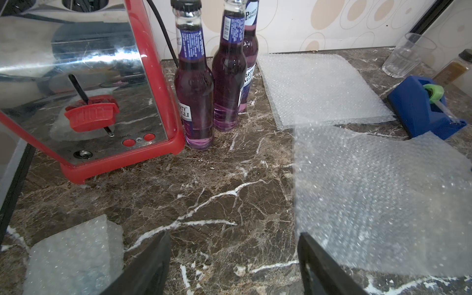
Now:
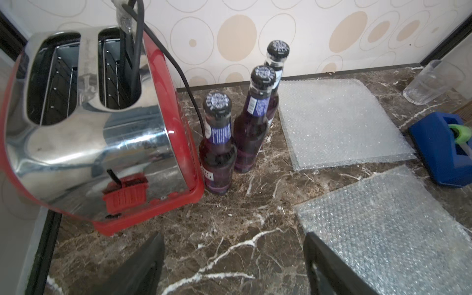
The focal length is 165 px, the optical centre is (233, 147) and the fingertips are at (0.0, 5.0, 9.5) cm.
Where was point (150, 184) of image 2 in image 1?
[120, 112]
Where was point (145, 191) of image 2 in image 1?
[114, 112]
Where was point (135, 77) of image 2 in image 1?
out of view
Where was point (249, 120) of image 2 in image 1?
[226, 51]
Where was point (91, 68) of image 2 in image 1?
out of view
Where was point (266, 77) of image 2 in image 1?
out of view
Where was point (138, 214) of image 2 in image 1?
[112, 159]
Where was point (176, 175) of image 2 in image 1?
[151, 109]
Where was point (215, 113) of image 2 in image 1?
[183, 5]
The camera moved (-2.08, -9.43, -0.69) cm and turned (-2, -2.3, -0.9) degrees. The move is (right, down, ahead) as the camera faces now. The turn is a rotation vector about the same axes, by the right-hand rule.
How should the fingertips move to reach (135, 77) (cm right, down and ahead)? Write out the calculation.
In image 1: out of view, so can't triangulate
Depth ~ 19.0 cm
Right of the camera ~ -11.4 cm
Down from the camera ~ -7.5 cm
From the fingertips = (right, down, depth) - fingertips = (-11.4, -7.5, 19.0) - (0.0, 5.0, 9.5) = (-11.4, -12.5, 9.5) cm
Between the fingers? no
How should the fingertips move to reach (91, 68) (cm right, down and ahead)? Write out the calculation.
In image 1: out of view, so can't triangulate
Depth ~ 18.8 cm
Right of the camera ~ -16.2 cm
Down from the camera ~ -8.4 cm
From the fingertips = (right, down, depth) - fingertips = (-16.2, -8.4, 18.8) - (0.0, 5.0, 9.5) = (-16.2, -13.4, 9.3) cm
Between the fingers? no
